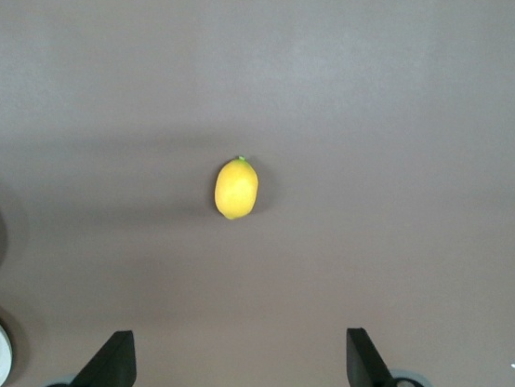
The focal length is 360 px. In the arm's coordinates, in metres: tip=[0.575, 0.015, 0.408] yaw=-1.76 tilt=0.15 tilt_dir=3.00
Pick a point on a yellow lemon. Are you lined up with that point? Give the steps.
Yellow lemon: pixel (237, 183)
Going straight down, the gripper lands at: (252, 179)
Gap right in the picture: about -0.022 m
Gap up in the picture: about -0.004 m
Picture right, in the arm's axes = (cos(yaw), sin(yaw)) = (cos(-1.76), sin(-1.76)) = (-0.188, -0.982)
Picture up, in the arm's axes = (-sin(yaw), cos(yaw)) = (0.982, -0.188)
Move = gap right * picture right + gap up * picture up = -0.022 * (-0.188, -0.982) + (-0.004) * (0.982, -0.188) = (0.000, 0.022) m
New position = tip + move = (0.575, 0.015) + (0.000, 0.022) = (0.575, 0.037) m
Distance to move = sqrt(0.000^2 + 0.022^2) = 0.022 m
Lined up (within 0.02 m)? 0.022 >= 0.02, so no
